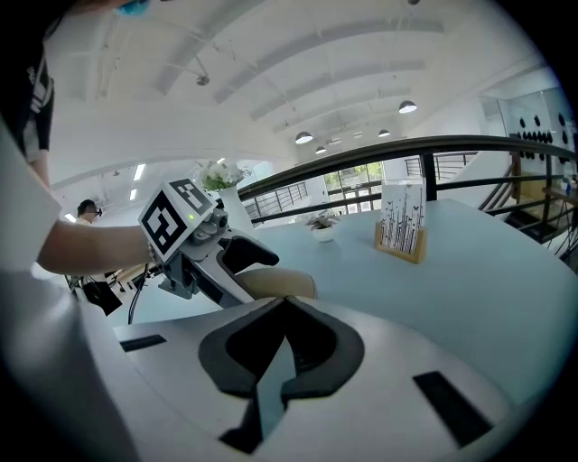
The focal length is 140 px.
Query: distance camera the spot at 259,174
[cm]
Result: The depth is 504.4 centimeters.
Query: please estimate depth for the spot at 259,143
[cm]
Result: Maybe 428.9 centimeters.
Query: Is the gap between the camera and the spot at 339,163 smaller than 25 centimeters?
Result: no
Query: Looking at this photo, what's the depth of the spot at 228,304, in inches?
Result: I'd estimate 5.1 inches.
